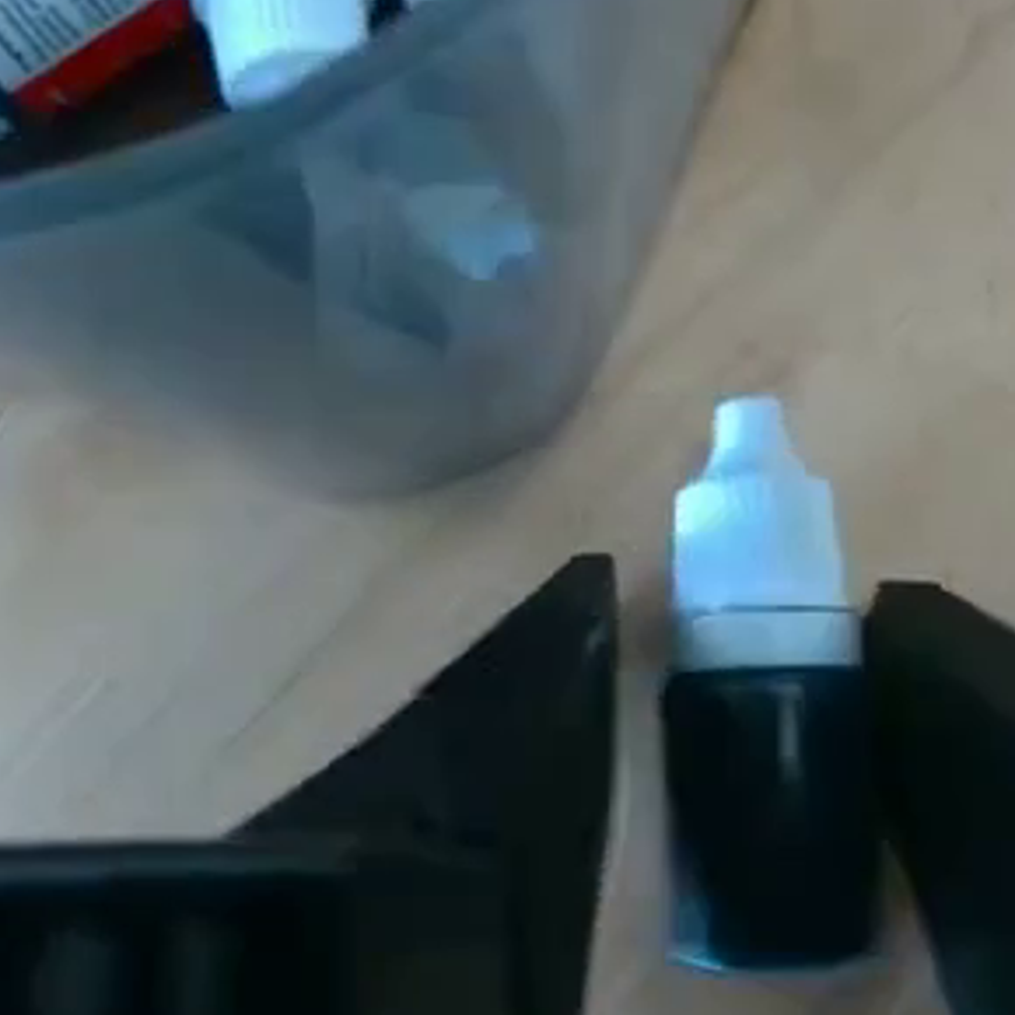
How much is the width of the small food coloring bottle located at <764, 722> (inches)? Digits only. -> 0.7
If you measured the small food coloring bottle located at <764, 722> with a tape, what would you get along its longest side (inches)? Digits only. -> 2.1
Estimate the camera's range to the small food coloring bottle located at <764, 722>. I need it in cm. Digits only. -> 9.6
